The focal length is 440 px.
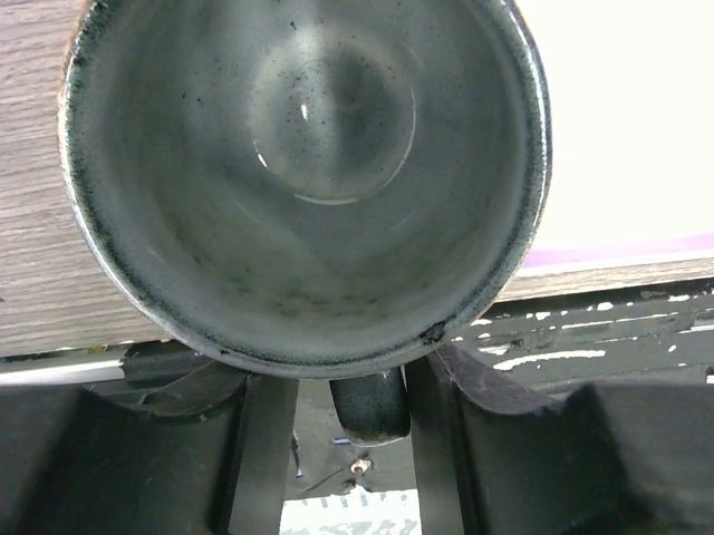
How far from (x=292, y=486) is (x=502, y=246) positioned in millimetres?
207

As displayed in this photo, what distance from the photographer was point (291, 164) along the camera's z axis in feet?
0.388

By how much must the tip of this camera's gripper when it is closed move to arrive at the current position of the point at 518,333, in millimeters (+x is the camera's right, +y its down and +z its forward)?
(73, 12, 43)

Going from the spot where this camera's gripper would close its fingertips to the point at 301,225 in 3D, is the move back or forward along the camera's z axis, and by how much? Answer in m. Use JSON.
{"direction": "back", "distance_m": 0.038}

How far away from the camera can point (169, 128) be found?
0.294 feet

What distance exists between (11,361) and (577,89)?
260mm

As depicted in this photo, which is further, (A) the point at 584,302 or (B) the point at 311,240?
(A) the point at 584,302

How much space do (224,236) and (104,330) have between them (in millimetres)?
129

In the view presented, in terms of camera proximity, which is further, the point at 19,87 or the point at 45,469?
the point at 19,87

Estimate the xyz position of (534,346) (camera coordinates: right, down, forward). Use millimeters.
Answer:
(80, 34, 195)

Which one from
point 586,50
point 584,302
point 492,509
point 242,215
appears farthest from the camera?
point 584,302

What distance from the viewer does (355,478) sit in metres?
0.229

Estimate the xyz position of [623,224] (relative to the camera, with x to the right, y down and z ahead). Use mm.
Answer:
(102, -17, 166)

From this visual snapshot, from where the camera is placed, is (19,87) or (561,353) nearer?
(19,87)

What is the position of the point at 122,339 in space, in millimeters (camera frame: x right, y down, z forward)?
(-105, 31, 193)

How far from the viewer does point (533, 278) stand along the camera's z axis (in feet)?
0.590

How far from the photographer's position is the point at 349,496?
0.238 meters

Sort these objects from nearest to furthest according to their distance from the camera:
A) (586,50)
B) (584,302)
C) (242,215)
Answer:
(242,215)
(586,50)
(584,302)

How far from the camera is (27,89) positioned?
14.6 centimetres

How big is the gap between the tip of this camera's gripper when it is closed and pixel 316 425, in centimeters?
8.8

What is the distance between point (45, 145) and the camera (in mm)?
155

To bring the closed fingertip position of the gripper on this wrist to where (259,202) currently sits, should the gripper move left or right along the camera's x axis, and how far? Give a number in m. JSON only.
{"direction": "left", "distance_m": 0.022}

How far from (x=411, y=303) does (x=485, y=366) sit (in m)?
0.025

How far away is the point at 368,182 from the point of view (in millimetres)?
120

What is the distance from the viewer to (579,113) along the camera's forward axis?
0.488 feet

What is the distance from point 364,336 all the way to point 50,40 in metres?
0.145

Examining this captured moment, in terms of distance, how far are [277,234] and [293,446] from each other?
148 millimetres
